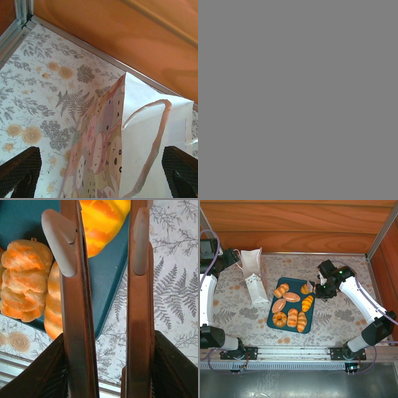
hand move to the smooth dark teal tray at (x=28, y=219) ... Left 10.6 centimetres, up 0.4 centimetres and forward 21.3 centimetres
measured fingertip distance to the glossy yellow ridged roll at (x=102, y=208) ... 16.0 centimetres
